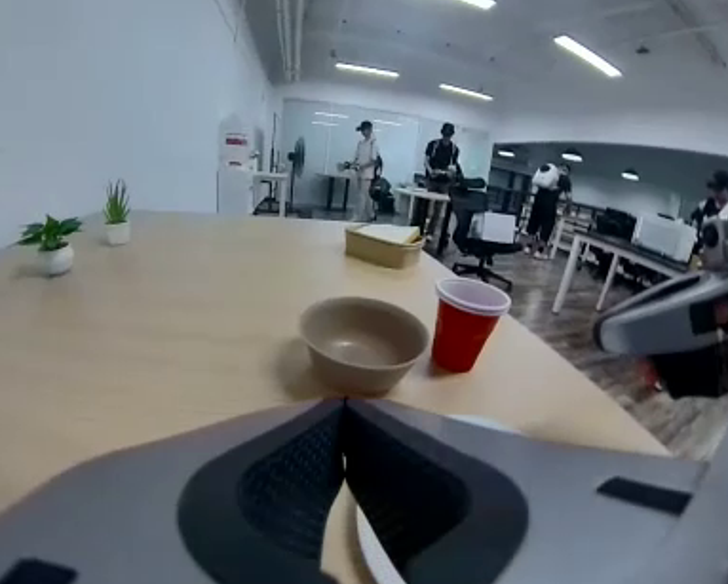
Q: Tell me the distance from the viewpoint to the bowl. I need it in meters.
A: 0.31 m
